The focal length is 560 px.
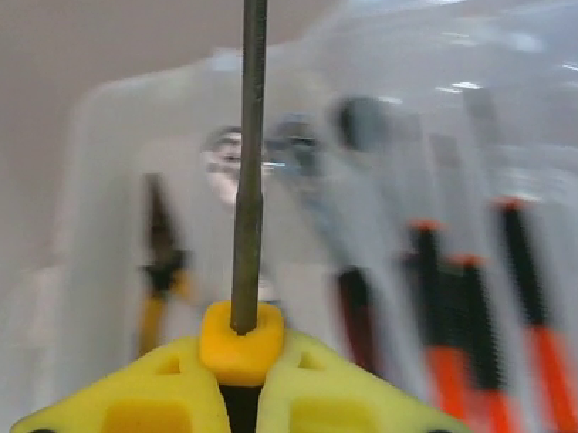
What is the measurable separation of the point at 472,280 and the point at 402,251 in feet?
0.128

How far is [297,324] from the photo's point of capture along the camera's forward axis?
0.248 meters

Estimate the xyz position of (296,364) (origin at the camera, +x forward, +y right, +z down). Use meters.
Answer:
(0.084, 0.001, 0.021)

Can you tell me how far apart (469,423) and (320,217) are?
105 millimetres

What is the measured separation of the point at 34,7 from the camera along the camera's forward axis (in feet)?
1.592

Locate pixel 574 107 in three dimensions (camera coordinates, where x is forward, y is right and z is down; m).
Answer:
(0.331, 0.162, -0.063)

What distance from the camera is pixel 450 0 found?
0.800ft

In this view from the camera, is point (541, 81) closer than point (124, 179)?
Yes

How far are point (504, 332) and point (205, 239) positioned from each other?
0.206 meters

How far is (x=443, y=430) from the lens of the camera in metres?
0.068

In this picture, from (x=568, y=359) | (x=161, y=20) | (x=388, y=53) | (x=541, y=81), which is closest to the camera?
(x=568, y=359)

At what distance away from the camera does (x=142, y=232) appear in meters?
0.376

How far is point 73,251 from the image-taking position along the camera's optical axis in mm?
311

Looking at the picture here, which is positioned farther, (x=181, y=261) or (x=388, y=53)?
(x=181, y=261)

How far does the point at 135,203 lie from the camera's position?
1.265 feet

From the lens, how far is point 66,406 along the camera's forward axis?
2.70 inches

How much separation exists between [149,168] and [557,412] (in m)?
0.291

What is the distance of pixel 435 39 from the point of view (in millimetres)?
260

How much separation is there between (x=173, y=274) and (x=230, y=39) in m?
0.185

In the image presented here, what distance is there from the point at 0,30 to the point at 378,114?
1.331ft

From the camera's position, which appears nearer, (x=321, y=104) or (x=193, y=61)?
(x=321, y=104)

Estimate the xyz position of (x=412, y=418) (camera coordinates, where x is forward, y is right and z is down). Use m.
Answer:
(0.070, 0.014, 0.024)

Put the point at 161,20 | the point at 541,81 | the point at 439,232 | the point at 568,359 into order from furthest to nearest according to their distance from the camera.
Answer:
the point at 161,20 > the point at 541,81 > the point at 439,232 > the point at 568,359
